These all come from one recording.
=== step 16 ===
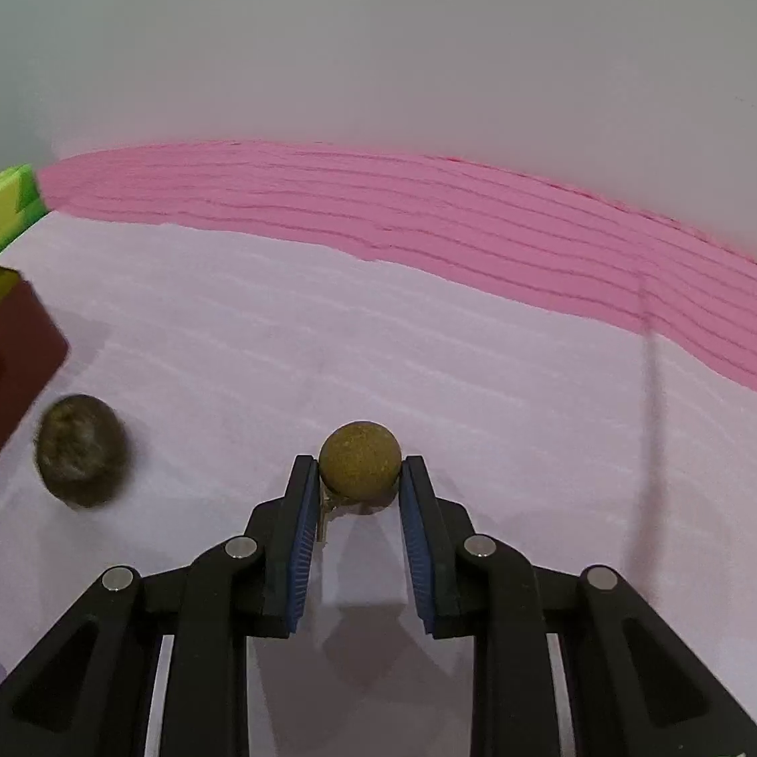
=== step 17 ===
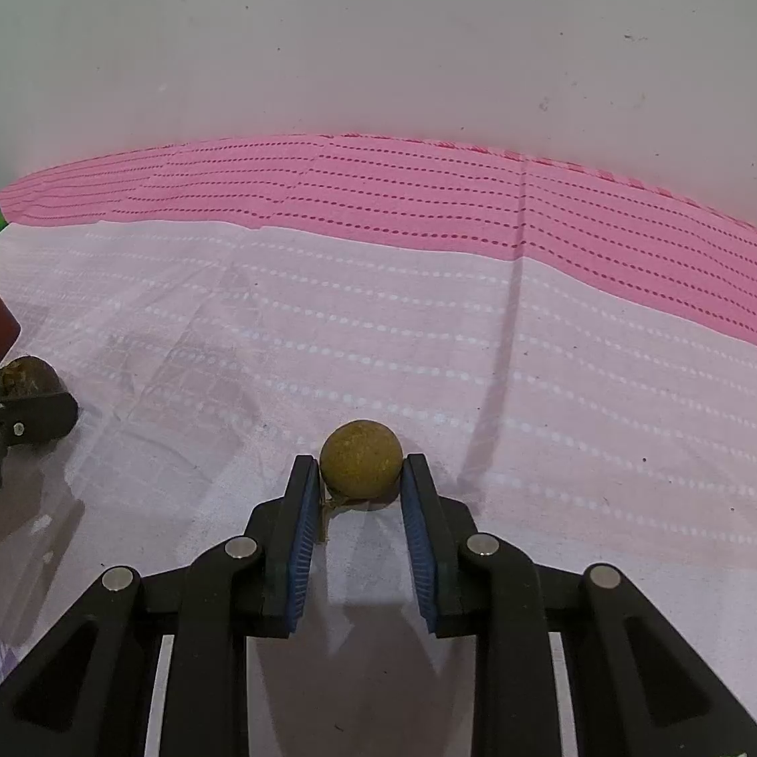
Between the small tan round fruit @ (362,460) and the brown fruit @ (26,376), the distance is 15 cm.
